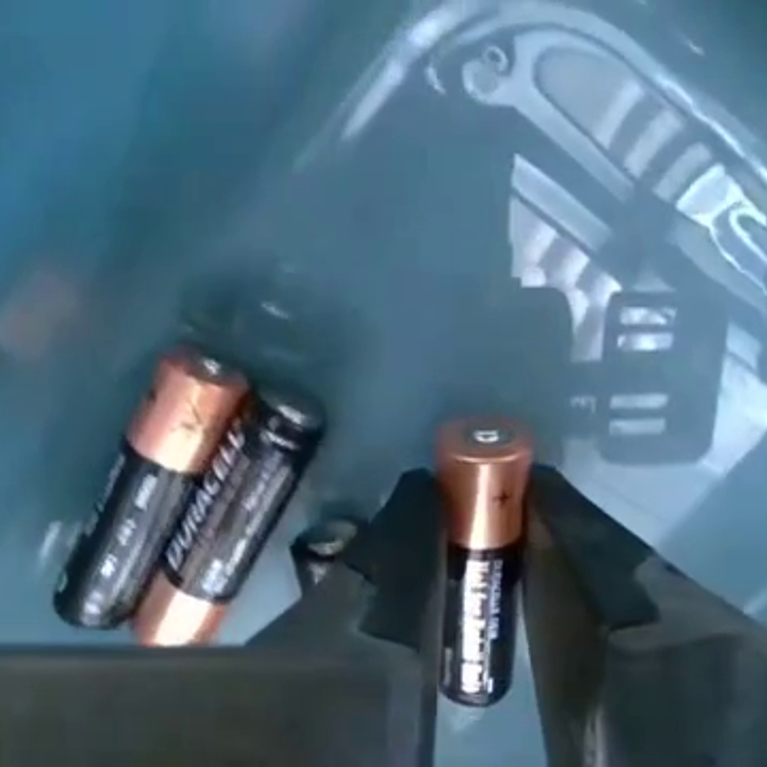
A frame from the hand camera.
The black-and-copper battery at [188, 408] width in cm?
Answer:
1.2 cm
What's the physical length of the black-and-copper battery at [188, 408] in cm?
Answer:
4.8 cm
